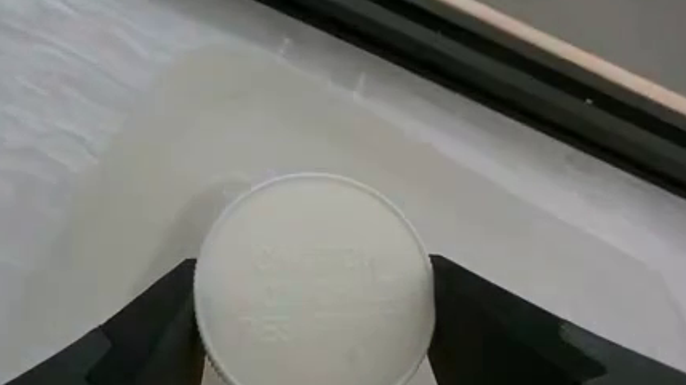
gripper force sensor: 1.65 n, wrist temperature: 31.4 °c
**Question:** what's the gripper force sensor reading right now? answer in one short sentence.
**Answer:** the gripper force sensor reads 1.65 n.

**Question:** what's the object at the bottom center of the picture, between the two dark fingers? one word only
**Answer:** cap

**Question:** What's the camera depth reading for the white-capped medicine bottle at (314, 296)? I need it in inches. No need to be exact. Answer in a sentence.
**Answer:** The camera is 4 inches from the white-capped medicine bottle at (314, 296).

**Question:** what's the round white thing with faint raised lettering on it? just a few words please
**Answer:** a white bottle cap

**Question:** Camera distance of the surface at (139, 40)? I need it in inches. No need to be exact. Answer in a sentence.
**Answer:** It's roughly 7 inches from the lens.

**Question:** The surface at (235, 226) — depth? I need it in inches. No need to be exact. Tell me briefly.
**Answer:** Somewhere near 4 inches.

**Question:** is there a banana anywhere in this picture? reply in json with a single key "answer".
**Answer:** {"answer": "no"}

